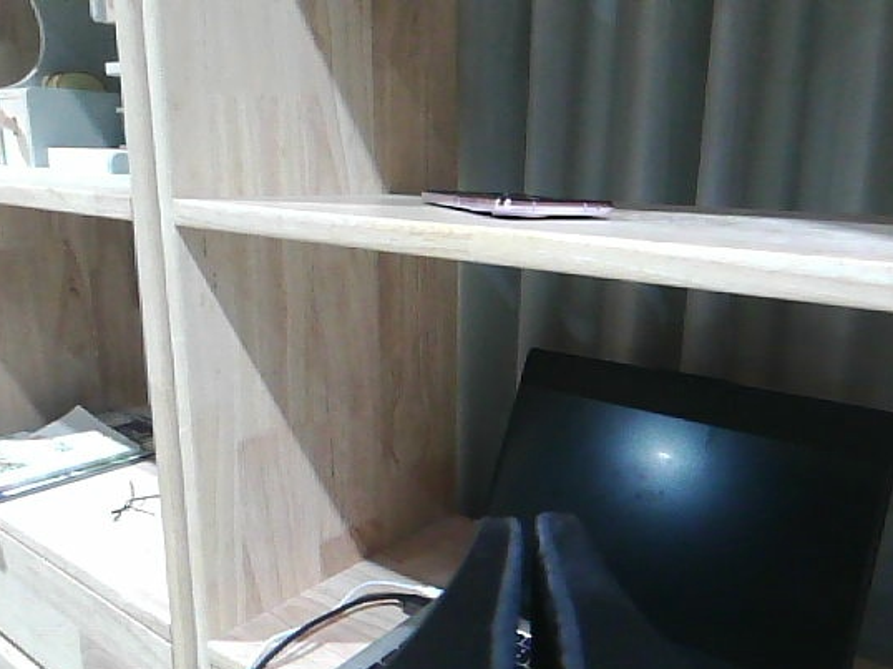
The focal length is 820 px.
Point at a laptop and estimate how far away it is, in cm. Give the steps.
Pixel: (731, 502)
Endpoints: (488, 504), (869, 589)
Apparent size = √((869 − 488)² + (589 − 504)²) = 390 px
True size ≈ 30.5 cm
Depth = focal length × true size ÷ apparent size = 820 × 30.5 ÷ 390 = 64.1 cm
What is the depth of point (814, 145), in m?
0.650
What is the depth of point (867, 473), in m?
0.560
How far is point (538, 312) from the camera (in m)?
0.827
